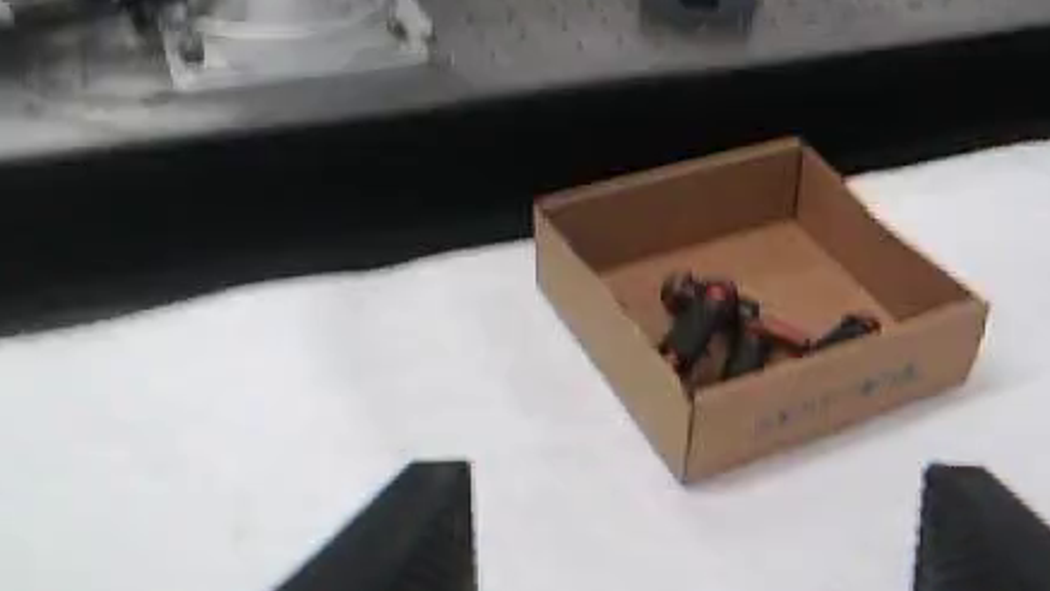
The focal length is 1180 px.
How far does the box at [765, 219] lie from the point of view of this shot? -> Looks like 24.5 inches.
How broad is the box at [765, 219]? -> About 6.2 inches across.
